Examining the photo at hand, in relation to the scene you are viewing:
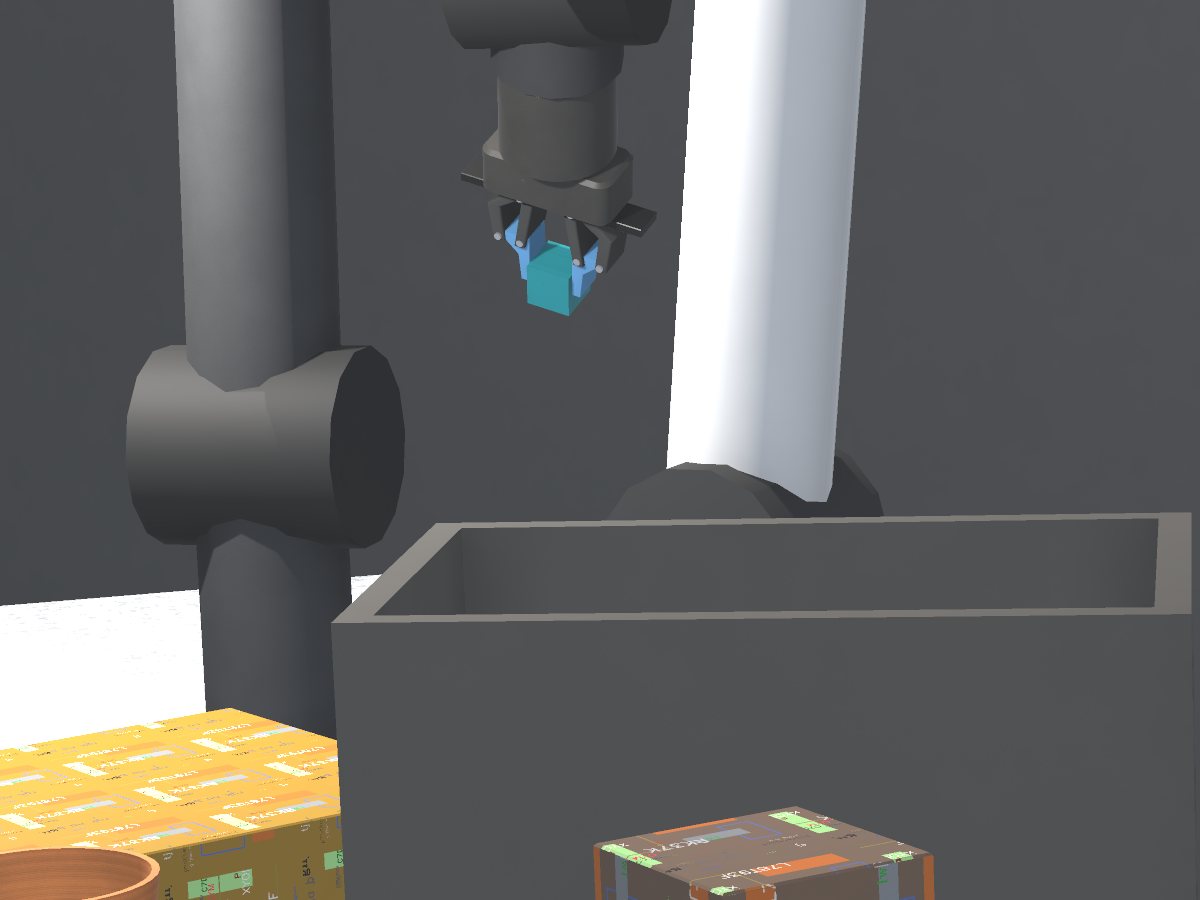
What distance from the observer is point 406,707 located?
1.402 metres

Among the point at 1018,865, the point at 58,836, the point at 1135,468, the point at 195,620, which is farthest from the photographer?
the point at 1135,468

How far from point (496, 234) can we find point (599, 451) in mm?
2545

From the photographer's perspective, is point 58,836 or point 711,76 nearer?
point 58,836

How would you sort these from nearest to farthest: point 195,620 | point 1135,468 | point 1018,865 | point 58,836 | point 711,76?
point 1018,865
point 58,836
point 711,76
point 195,620
point 1135,468

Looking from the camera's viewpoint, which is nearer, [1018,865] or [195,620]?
[1018,865]

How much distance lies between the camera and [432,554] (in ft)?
5.010

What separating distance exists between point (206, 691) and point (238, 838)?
35.4cm

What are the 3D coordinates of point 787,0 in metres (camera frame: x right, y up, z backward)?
(0.088, 0.211, -1.862)

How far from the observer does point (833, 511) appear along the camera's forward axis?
76.13 inches

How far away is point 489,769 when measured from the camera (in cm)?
140.1

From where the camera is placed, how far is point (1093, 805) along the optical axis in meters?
1.372

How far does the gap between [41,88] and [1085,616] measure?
4.169 meters

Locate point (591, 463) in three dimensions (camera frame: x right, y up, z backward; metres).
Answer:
(-0.011, -0.017, -4.940)

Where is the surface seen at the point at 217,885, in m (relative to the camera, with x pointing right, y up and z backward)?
(-0.158, -0.180, -1.644)

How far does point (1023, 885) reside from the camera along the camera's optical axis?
1.380 metres

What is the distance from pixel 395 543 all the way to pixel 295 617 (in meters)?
3.178

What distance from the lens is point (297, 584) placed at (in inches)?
77.44

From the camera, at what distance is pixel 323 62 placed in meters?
1.957

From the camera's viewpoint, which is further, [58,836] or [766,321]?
[766,321]

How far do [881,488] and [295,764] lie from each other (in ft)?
9.732

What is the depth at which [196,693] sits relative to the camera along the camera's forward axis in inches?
92.43

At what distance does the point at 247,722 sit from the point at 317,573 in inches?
5.31
